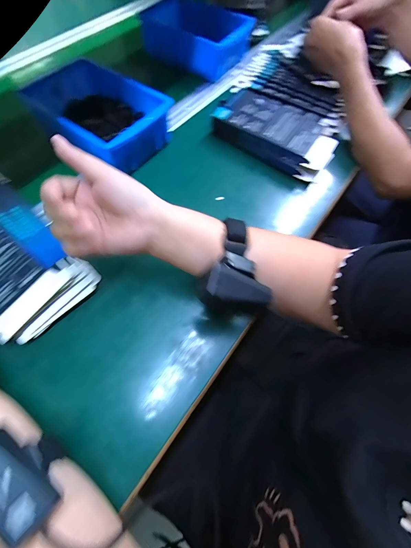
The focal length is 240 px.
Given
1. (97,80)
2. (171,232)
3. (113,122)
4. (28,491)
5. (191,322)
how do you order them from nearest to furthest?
(28,491) → (171,232) → (191,322) → (113,122) → (97,80)

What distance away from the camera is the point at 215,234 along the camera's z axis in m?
0.233

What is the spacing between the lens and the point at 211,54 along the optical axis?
451mm

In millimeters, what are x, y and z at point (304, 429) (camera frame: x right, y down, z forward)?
(81, 126, 195)

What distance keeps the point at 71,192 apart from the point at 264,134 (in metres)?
0.302

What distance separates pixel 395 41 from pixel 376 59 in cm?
5.4

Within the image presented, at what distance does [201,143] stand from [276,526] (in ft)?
1.620

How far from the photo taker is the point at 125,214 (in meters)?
0.227

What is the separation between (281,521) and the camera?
15.8cm

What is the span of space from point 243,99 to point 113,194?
13.36 inches

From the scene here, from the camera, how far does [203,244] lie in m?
0.232

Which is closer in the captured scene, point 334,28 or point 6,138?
point 334,28

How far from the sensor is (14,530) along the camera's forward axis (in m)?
0.141

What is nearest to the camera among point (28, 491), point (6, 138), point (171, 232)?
point (28, 491)

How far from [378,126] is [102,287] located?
1.523 ft

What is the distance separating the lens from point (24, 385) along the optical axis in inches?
9.45

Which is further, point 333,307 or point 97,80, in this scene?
point 97,80

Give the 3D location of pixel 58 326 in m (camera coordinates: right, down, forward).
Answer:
(-0.168, 0.060, 0.275)

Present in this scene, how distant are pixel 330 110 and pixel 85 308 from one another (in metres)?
0.533

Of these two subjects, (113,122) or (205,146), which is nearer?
(113,122)

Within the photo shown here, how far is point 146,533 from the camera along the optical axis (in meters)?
0.380

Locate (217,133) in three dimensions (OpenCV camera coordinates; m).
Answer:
(0.020, -0.245, 0.418)

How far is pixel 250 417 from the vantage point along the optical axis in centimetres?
32.1
